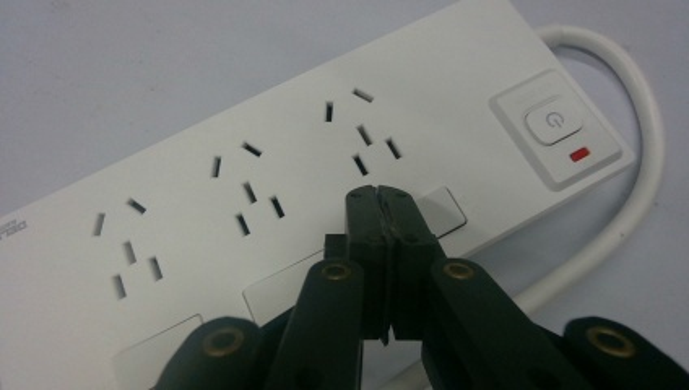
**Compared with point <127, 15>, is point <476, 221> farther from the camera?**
no

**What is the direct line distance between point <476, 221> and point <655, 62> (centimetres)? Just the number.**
12.1

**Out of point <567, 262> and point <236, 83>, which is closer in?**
point <567, 262>

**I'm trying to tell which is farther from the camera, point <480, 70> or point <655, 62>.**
point <655, 62>

